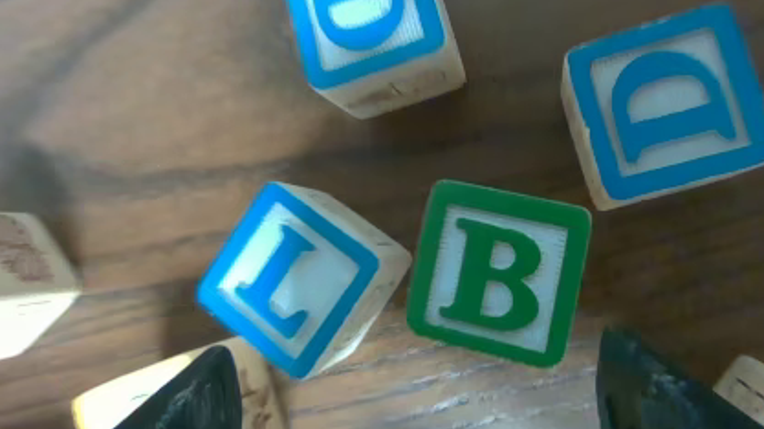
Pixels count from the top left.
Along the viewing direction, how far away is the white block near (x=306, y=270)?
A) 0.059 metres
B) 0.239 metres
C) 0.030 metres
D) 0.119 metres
D)

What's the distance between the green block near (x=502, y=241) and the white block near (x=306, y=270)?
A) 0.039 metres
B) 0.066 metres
A)

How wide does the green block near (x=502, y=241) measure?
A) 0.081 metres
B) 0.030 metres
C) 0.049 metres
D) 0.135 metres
B)

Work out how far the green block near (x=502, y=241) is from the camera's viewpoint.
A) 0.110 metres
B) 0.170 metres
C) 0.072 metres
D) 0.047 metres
A)

